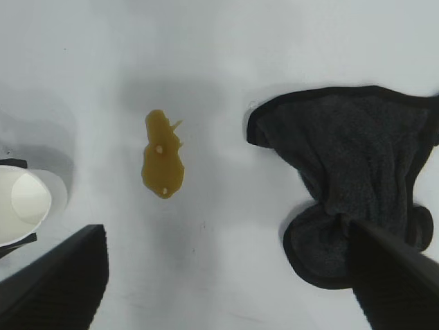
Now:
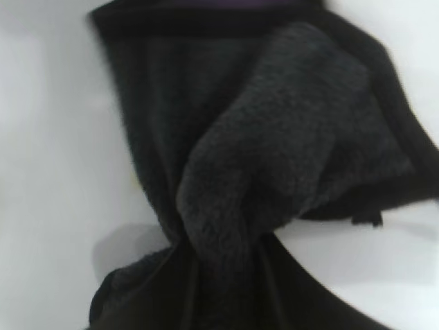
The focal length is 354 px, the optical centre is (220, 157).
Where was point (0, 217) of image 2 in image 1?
[80, 198]
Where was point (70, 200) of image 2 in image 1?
[110, 186]
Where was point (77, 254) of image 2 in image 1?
[112, 210]
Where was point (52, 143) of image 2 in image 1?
[103, 162]
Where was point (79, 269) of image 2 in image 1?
[113, 217]
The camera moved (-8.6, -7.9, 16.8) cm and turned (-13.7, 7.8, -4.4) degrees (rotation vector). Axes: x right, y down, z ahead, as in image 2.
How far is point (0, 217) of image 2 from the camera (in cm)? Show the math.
Match in image 1: (80, 198)
Lens distortion: small
Corrected for the turn = (80, 198) rotated by (13.7, -7.8, 4.4) degrees = (20, 99)
Shift in y = 99 − 217 = -118 px
Pixels from centre = 99 − 157 = -58 px
Depth = (focal length × move down − pixels from centre × move ahead) / shift = (354 × (-7.9) − (-58) × 16.8) / (-118) = (-2796.6 − (-974.4)) / (-118) = -1822.2 / (-118) = 15.4 cm
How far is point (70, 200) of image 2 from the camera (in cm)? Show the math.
Match in image 1: (110, 186)
Lens distortion: small
Corrected for the turn = (110, 186) rotated by (13.7, -7.8, 4.4) degrees = (54, 89)
Shift in y = 89 − 200 = -111 px
Pixels from centre = 89 − 157 = -68 px
Depth = (focal length × move down − pixels from centre × move ahead) / shift = (354 × (-7.9) − (-68) × 16.8) / (-111) = (-2796.6 − (-1142.4)) / (-111) = -1654.2 / (-111) = 14.9 cm
